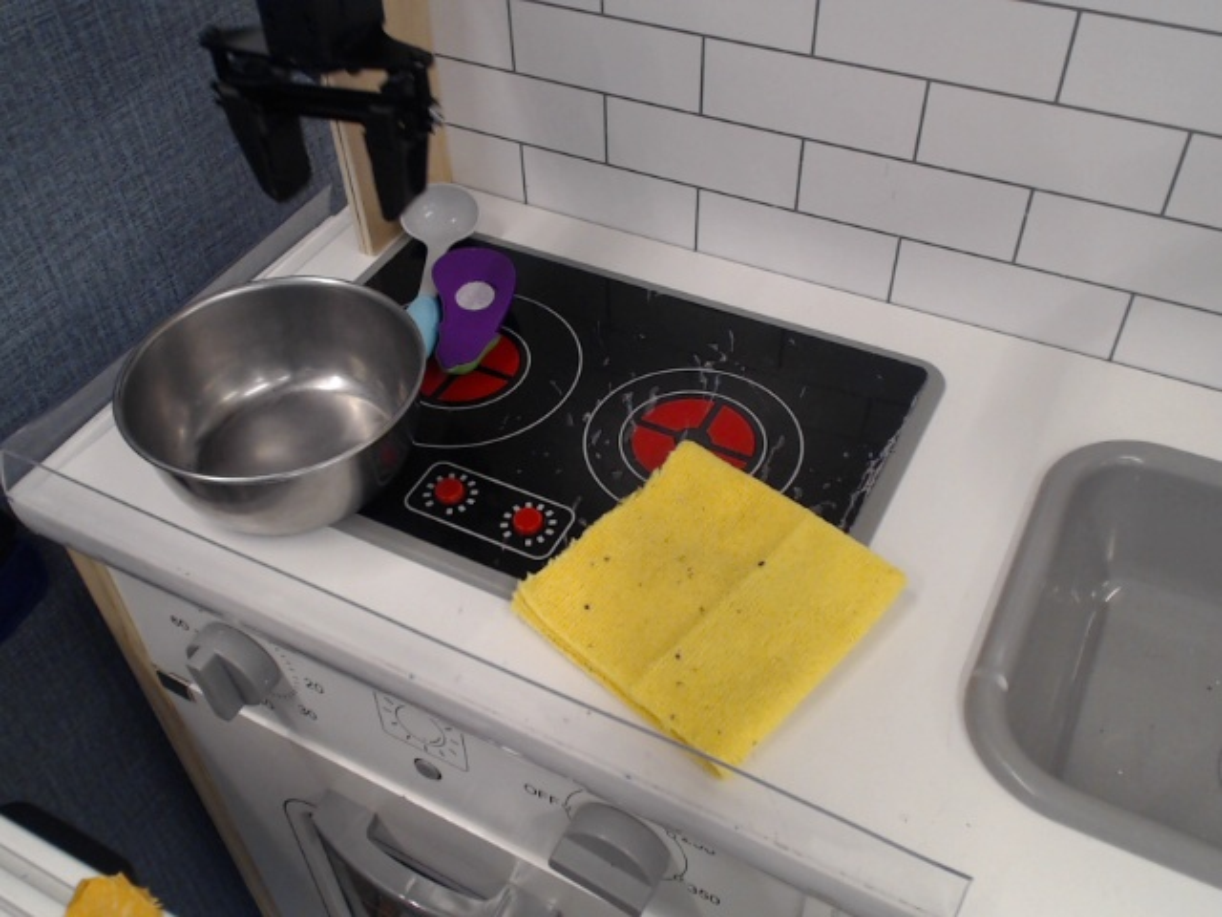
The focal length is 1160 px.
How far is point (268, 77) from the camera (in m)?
0.480
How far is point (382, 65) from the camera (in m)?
0.439
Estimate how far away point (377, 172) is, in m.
0.466
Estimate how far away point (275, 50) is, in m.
0.448
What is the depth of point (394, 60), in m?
0.442
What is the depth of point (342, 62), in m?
0.443
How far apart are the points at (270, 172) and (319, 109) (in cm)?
3.9
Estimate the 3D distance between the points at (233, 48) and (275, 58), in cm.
2.2
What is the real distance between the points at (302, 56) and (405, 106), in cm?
4.3
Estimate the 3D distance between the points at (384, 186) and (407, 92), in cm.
3.9
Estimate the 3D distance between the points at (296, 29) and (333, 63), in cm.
1.8
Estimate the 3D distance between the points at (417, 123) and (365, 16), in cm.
4.9
